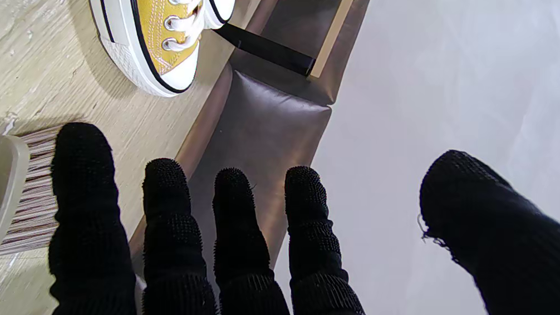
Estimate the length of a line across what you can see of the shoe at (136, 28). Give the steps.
Physical size: about 7.6 cm
Endpoints: (98, 28), (202, 28)
Size in the image = 202 - 98 = 104 px
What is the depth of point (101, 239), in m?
0.081
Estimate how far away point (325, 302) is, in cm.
8.9
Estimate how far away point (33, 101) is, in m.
0.186
